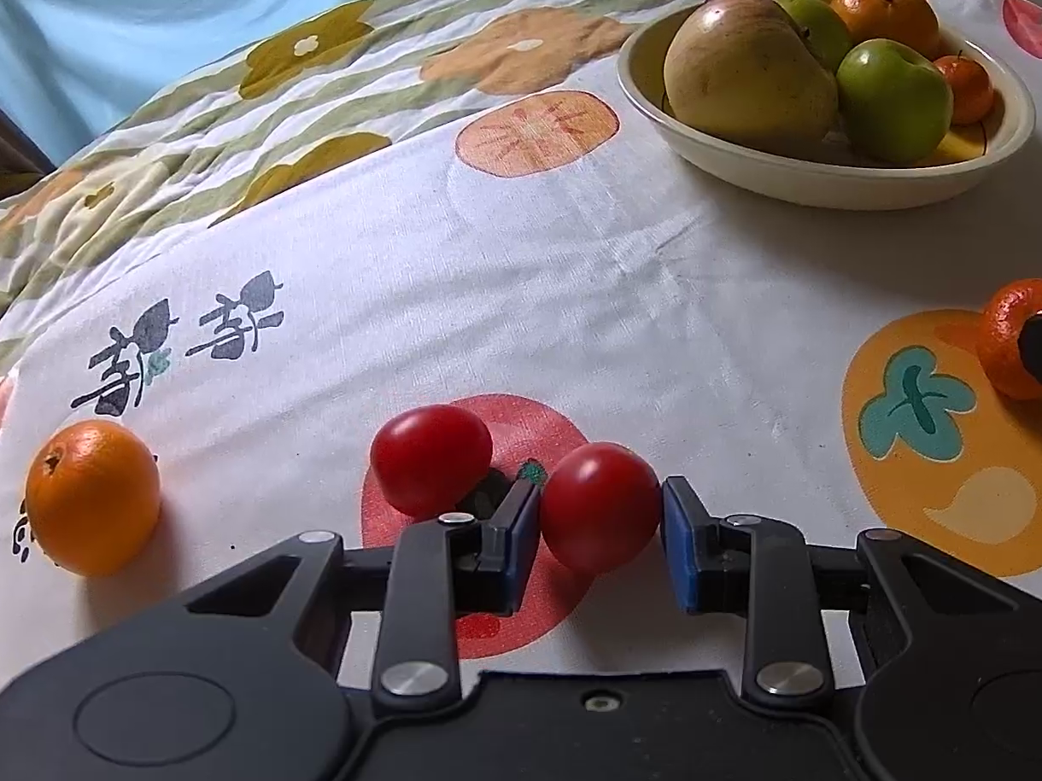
Give me the range from the camera to the fruit-print tablecloth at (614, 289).
=> 229 mm
Judging by the image, how wide do you think the red tomato is?
=> 31 mm
Need depth of the orange from the camera.
=> 155 mm
